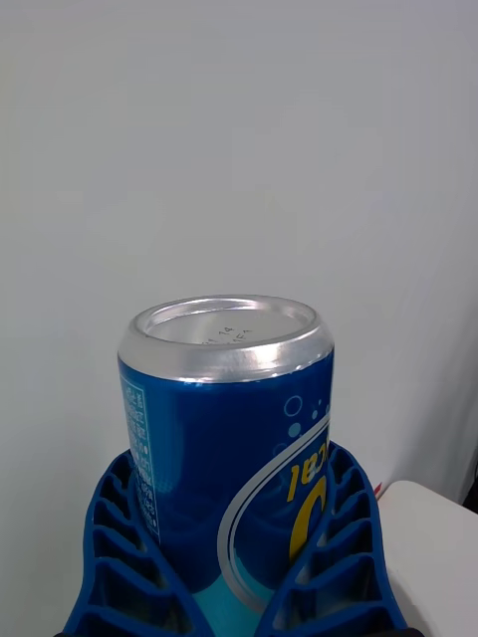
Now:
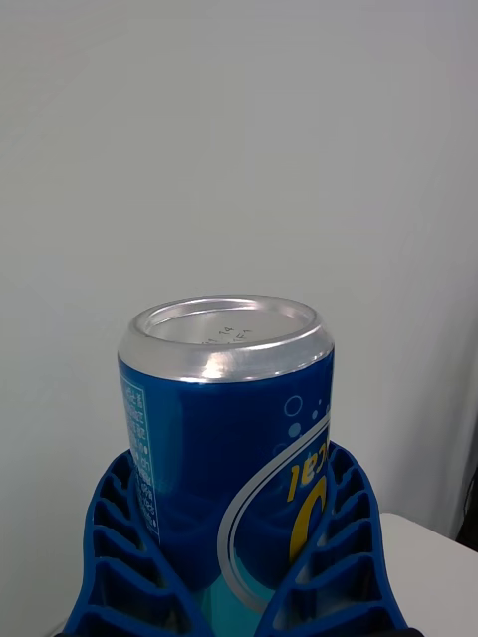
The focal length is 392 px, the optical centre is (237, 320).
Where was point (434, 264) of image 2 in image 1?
[462, 270]
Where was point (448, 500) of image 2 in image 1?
[458, 467]
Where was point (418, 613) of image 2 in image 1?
[425, 560]
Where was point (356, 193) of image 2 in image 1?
[397, 227]
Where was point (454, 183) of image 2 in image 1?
out of view
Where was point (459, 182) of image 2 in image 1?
out of view
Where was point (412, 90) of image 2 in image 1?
[454, 125]
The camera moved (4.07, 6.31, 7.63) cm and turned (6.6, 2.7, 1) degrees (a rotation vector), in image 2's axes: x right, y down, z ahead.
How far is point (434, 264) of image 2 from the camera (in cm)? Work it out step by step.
In image 1: (462, 270)
Lens distortion: small
Without the rotation = (462, 270) rotated by (-6.6, -2.7, -1) degrees = (436, 312)
Shift in y = 312 − 264 = 48 px
Pixels from centre = 312 − 320 = -8 px
Depth = (focal length × move down − pixels from centre × move ahead) ÷ shift = (392 × 6.31 − (-8) × 7.63) ÷ 48 = (2473.52 − (-61.04)) ÷ 48 = 2534.56 ÷ 48 = 52.8 cm
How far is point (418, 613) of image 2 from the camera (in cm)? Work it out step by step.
In image 1: (425, 560)
Lens distortion: small
Without the rotation = (425, 560) rotated by (-6.6, -2.7, -1) degrees = (422, 617)
Shift in x = 422 − 418 = 4 px, too small to triangulate
Depth by eye ≈ 46.2 cm
